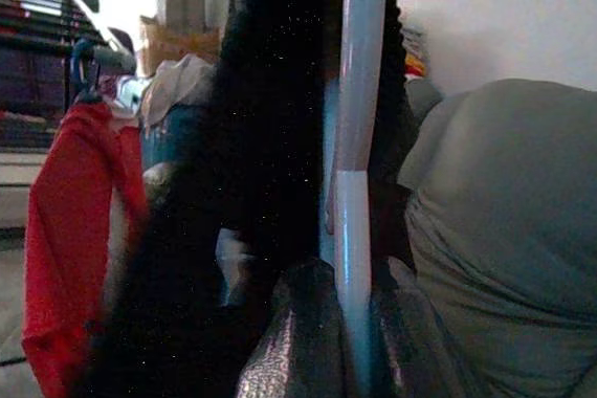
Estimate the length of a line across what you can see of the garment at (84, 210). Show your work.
True size ≈ 40.8 cm
Edge pixels: (26, 353), (123, 118)
Size in the image = √((123 − 26)² + (353 − 118)²) = 254 px
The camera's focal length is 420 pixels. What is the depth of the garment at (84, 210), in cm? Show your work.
Distance = focal length × true size ÷ size in the image = 420 × 40.8 ÷ 254 = 67.5 cm
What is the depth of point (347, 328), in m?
0.075
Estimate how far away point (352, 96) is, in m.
0.081
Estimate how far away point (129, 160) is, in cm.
73.4
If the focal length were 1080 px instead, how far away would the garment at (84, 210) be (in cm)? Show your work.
Distance = focal length × true size ÷ size in the image = 1080 × 40.8 ÷ 254 = 173.5 cm
